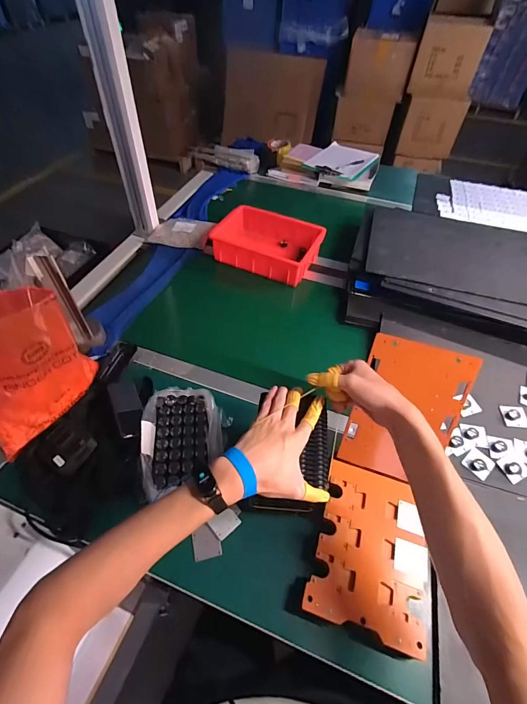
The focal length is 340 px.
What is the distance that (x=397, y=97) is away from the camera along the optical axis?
6.730 ft

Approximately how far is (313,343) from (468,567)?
77.2 centimetres

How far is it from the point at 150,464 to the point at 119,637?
13.69 inches

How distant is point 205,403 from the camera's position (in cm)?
66.8

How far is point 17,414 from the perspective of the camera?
608 millimetres

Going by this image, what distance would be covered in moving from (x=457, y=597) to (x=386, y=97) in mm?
2546

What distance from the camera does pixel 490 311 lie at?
788 mm

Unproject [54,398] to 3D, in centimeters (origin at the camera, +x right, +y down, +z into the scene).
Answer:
(-40.4, 9.0, 63.4)

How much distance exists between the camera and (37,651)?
0.281m

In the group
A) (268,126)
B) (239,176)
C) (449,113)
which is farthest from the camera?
(268,126)

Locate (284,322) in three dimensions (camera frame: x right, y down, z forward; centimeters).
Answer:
(6.6, -9.4, 110.6)

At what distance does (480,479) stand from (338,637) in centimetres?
36.6

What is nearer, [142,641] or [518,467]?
[518,467]

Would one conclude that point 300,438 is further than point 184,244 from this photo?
No

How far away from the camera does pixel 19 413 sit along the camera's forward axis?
0.611 meters

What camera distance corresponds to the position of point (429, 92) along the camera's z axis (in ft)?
6.353

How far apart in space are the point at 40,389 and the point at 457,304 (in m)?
0.909

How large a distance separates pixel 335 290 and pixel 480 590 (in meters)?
0.786

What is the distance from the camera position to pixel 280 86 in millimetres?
2297

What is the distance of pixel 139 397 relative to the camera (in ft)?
2.178

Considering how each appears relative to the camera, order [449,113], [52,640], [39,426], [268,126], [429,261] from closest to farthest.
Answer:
[52,640], [39,426], [429,261], [449,113], [268,126]

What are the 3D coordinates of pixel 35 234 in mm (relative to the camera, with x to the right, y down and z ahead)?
(-834, -428, 1199)

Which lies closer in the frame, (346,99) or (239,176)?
(239,176)
